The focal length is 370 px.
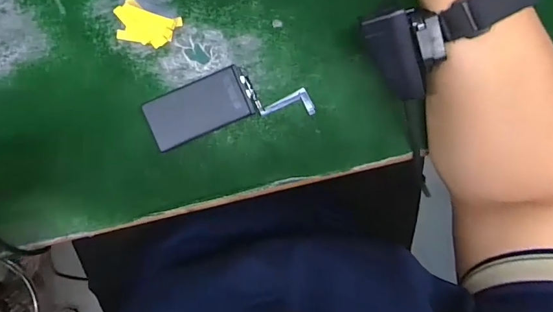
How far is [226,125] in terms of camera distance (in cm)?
30.0

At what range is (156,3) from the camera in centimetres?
29.2

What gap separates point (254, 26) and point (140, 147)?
14.1 centimetres

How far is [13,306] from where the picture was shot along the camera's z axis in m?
0.862

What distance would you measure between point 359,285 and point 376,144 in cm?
12.3

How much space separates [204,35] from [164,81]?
5.1 cm

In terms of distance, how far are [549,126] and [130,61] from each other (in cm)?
30.4

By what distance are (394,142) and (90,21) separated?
0.278 m

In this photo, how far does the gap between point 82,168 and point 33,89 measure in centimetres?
7.9

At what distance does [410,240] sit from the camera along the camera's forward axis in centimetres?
59.5

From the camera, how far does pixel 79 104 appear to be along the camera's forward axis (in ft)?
0.968

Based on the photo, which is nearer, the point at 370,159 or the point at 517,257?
the point at 517,257

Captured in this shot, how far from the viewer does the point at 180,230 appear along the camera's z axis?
387 mm

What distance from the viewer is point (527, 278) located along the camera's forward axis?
0.248m

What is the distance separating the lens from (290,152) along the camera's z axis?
0.314 metres

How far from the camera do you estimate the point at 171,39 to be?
0.296m

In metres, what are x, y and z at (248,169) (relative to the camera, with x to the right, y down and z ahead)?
(-0.025, 0.011, 0.309)

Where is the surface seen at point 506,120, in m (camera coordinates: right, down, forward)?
(0.150, -0.024, 0.260)

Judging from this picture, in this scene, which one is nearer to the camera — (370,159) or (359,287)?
(359,287)

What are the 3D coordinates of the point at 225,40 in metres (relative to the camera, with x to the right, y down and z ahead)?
(-0.044, -0.098, 0.302)

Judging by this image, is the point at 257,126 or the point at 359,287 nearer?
the point at 359,287
